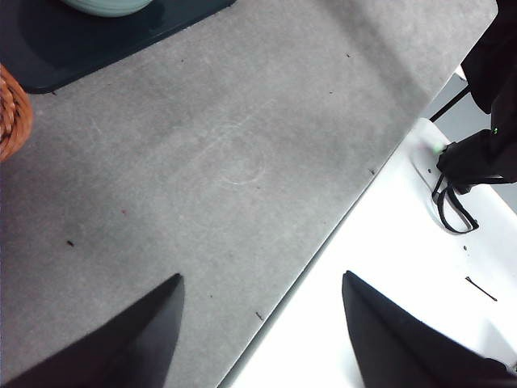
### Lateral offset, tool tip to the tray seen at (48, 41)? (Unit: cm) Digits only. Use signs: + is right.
-17.7

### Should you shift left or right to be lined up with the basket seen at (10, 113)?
left

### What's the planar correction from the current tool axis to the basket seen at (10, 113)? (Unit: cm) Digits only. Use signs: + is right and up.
[-15.1, 4.0]

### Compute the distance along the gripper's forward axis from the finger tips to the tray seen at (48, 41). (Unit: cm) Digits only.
22.0

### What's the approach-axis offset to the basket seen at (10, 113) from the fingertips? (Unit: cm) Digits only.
11.5

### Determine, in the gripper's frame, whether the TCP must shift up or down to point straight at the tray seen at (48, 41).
up

